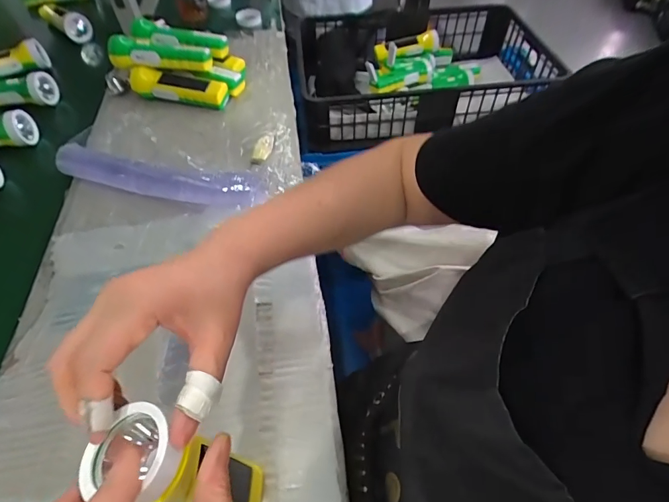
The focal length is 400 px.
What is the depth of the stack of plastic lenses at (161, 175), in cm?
54.3
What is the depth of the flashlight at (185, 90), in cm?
67.0
